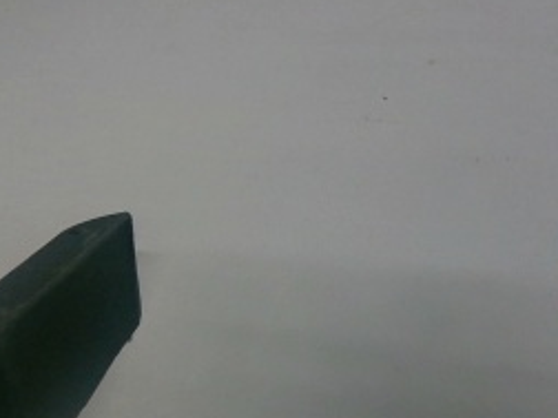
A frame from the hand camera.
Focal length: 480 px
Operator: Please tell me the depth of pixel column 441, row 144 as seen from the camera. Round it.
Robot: Approximately 20 cm
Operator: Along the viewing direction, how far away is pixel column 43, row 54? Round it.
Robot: Approximately 29 cm
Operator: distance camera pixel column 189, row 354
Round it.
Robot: Approximately 16 cm
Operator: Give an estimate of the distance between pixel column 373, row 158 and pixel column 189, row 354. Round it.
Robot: Approximately 11 cm
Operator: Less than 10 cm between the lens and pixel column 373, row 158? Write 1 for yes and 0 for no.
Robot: 0
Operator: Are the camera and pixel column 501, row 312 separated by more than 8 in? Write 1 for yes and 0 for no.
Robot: 0
